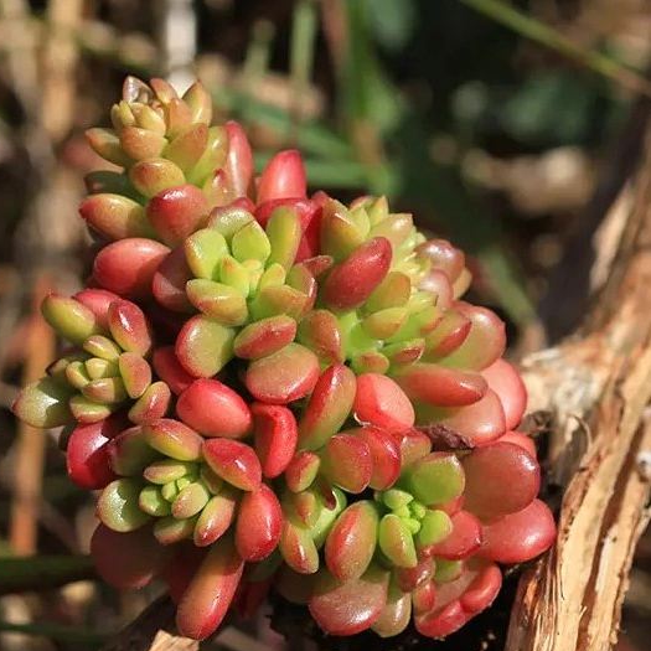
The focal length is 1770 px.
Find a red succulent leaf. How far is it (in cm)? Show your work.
Pixel: (210, 592)
Opposite edges: (189, 636), (232, 544)
Apparent span = sqrt((232 - 189)**2 + (636 - 544)**2) = 102 px
Physical span ~ 1.1 cm
Distance from the camera = focal length * physical span / apparent span = 1770 * 1.1 / 102 = 19.1 cm
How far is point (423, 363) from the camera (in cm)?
21.1
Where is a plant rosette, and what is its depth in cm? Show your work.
Pixel: (282, 392)
Opposite edges: (88, 134), (470, 615)
Apparent span = sqrt((470 - 88)**2 + (615 - 134)**2) = 614 px
Physical span ~ 7.1 cm
Distance from the camera = focal length * physical span / apparent span = 1770 * 7.1 / 614 = 20.5 cm
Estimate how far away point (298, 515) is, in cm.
20.0
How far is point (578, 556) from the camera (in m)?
0.219
